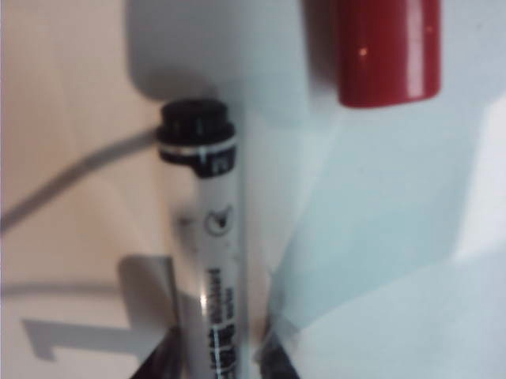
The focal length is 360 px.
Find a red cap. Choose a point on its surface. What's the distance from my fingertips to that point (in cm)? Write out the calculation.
Where the fingertips would meet: at (224, 328), depth ≈ 9.6 cm
Red cap: at (387, 52), depth ≈ 5.3 cm
Ahead = object depth − fingertip depth = 5.3 − 9.6 = -4.3 cm
Right of the fingertips ≈ 2.8 cm
Down from the fingertips ≈ -5.7 cm
Total distance = √(ahead² + right² + down²) = √((-4.3)² + 2.8² + (-5.7)²) = 7.7 cm
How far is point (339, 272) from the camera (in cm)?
8.9
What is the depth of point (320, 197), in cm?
8.0
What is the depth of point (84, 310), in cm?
10.6
